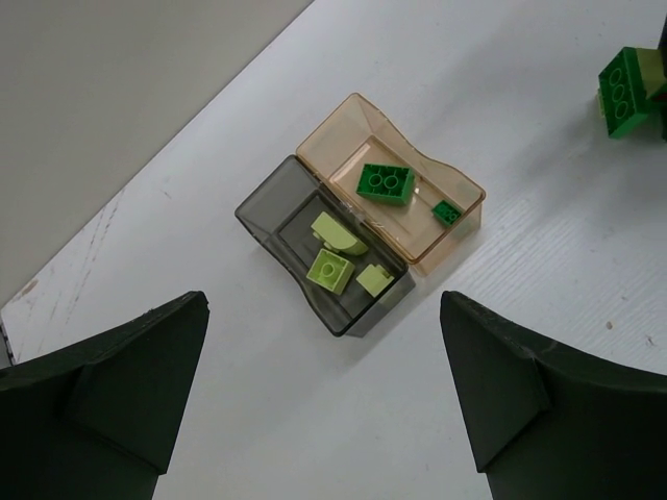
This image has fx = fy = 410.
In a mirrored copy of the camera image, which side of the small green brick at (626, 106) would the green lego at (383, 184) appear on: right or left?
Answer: Right
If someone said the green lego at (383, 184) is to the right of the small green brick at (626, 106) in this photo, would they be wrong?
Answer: Yes
